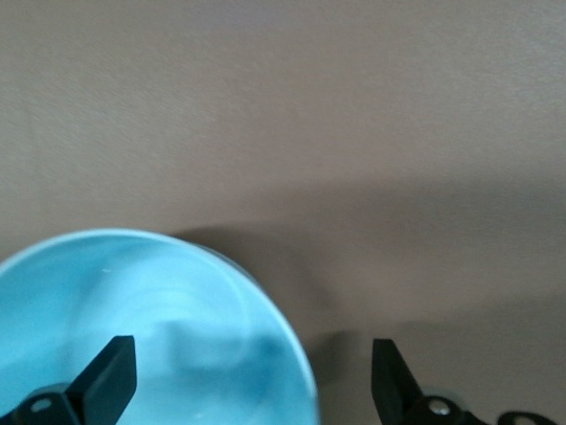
> Compute the depth of the spot at pixel (231,154) in camera coordinates. In m, please.
The spot at pixel (231,154) sits about 0.16 meters away.
> Depth reading at the spot at pixel (146,243) (m)?
Looks like 0.15 meters.
> Between the spot at pixel (59,242) and the spot at pixel (315,221), which is nearer the lens?
The spot at pixel (59,242), I think.
> What's the distance from my viewpoint to the spot at pixel (213,143) (m)?
Estimated at 0.16 meters.
> What's the z-distance of the spot at pixel (293,180) from the camera (m)?
Close to 0.16 meters.
> How far off is the spot at pixel (7,125) from whoever took this picture (m)?
Somewhere near 0.16 meters.
